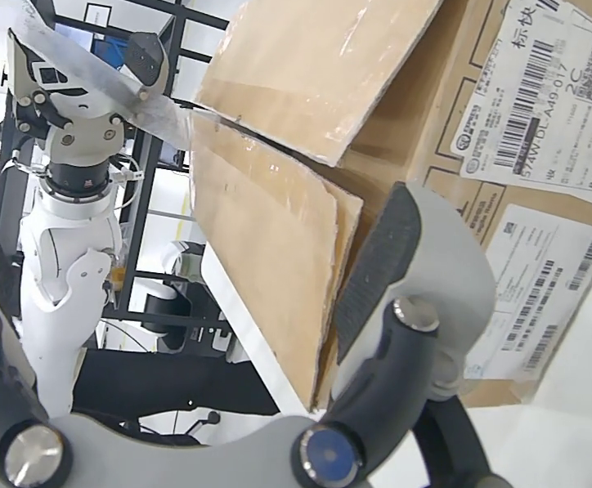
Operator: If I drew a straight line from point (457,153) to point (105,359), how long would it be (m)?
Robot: I get 0.956 meters.
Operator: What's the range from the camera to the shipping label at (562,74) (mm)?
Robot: 192 millimeters from the camera.
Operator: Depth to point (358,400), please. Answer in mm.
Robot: The camera is 75 millimeters from point (358,400).
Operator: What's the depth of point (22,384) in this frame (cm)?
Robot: About 6.9 centimeters.
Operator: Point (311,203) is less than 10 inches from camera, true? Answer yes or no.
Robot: Yes.
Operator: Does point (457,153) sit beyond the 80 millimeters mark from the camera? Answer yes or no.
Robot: Yes.
